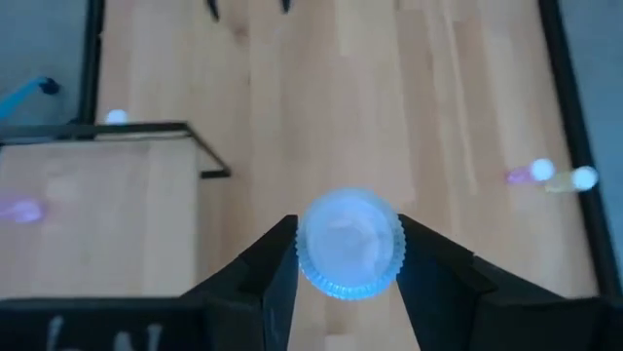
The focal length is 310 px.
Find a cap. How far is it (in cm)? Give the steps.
Location: (349, 243)
Opposite edges: (350, 188), (350, 299)
Size in the image = 299 - 188 = 111 px
True size ≈ 3.1 cm
Distance from the camera = focal length × true size / size in the image = 310 × 3.1 / 111 = 8.7 cm
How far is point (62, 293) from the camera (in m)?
0.288
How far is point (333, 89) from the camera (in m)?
0.487
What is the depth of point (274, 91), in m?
0.485
